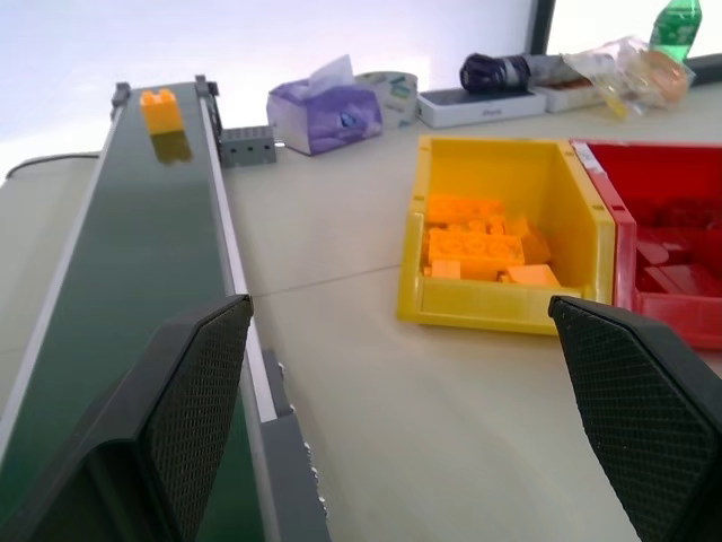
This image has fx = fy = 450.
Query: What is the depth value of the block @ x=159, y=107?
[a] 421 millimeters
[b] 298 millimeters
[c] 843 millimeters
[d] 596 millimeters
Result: a
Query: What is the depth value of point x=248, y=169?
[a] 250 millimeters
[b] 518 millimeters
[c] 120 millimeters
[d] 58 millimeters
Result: b
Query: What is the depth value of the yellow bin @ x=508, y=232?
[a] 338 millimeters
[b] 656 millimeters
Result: a
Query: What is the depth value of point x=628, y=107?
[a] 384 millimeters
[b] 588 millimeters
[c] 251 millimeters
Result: b
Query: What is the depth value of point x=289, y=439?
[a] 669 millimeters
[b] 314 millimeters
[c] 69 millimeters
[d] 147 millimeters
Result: d
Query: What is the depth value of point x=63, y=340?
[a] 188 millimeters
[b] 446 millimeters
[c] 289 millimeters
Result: a
